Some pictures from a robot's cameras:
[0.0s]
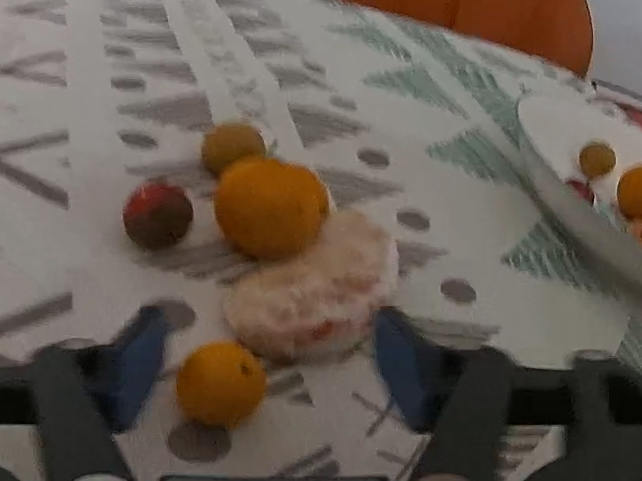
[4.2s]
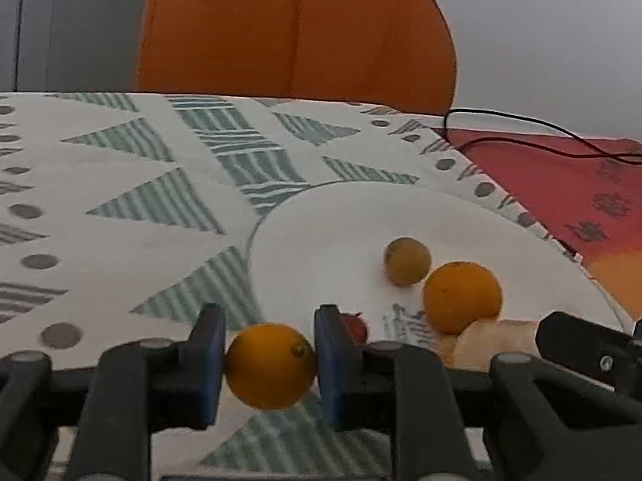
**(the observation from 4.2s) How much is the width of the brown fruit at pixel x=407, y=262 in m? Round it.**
0.03 m.

